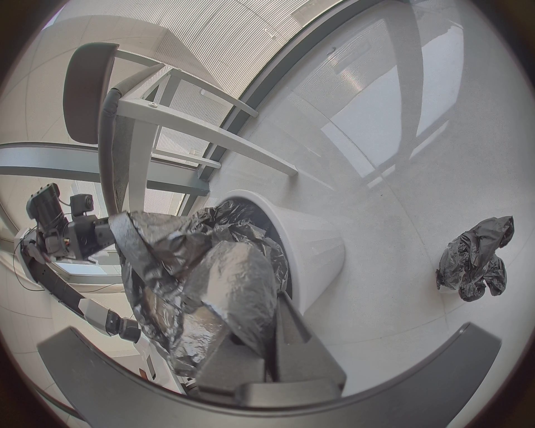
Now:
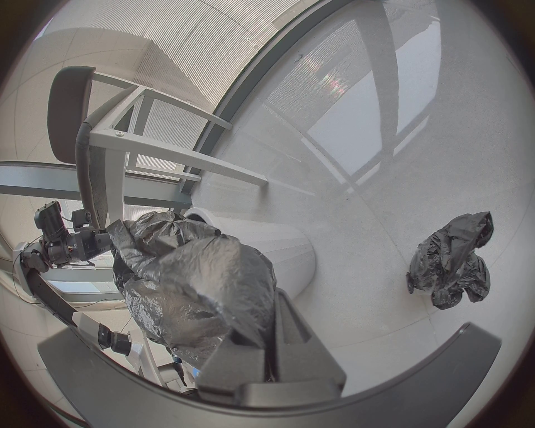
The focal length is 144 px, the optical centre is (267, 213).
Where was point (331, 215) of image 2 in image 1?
[363, 209]
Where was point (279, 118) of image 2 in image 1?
[310, 109]
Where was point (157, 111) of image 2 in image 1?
[182, 92]
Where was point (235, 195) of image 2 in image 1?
[259, 183]
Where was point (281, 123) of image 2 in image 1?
[312, 113]
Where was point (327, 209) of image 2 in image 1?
[360, 202]
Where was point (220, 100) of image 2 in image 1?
[246, 87]
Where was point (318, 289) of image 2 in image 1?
[343, 283]
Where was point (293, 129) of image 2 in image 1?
[326, 120]
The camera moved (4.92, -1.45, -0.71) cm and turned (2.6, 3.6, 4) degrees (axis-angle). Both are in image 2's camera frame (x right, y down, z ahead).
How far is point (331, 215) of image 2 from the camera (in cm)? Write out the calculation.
Match in image 1: (363, 209)
Lens distortion: too large to triangulate
Estimated depth ≈ 28.6 cm
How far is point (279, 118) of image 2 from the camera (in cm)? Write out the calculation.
Match in image 1: (310, 109)
Lens distortion: too large to triangulate
Estimated depth ≈ 39.6 cm
